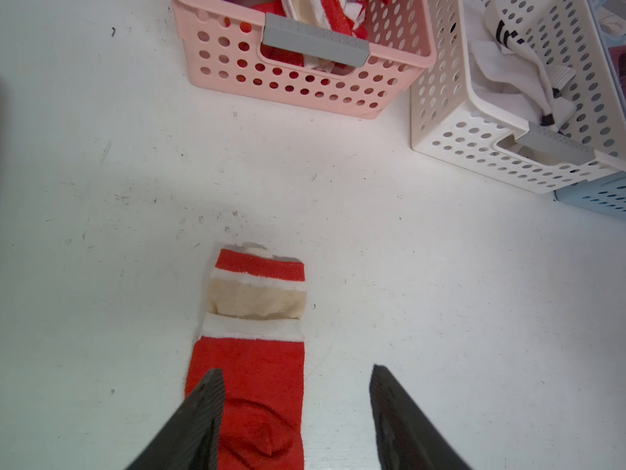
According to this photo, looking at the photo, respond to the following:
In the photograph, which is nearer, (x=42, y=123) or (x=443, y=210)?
(x=42, y=123)

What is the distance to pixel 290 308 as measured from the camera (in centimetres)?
21.1

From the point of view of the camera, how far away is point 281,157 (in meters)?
0.247

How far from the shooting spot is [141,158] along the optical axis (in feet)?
0.674

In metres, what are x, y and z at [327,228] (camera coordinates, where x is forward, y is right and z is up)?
(0.242, 0.012, 0.006)

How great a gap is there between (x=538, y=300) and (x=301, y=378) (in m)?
0.278

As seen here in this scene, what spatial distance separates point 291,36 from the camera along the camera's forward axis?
181mm

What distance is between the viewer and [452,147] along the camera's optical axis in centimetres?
28.2

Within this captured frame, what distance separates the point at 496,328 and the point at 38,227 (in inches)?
15.65

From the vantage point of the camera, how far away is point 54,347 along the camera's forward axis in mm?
159

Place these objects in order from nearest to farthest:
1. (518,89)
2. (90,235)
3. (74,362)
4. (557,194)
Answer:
(74,362) → (90,235) → (518,89) → (557,194)

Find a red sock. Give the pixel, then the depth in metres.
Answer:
(253, 357), 0.190 metres

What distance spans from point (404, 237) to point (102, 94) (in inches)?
11.56

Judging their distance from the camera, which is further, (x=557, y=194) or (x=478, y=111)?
(x=557, y=194)

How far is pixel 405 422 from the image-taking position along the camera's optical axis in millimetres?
70

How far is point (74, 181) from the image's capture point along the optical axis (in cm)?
18.5

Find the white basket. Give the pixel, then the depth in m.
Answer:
(457, 155), 0.294 m

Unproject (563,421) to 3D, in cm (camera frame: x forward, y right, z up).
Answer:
(27.2, 24.3, -17.0)

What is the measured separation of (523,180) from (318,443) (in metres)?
0.341
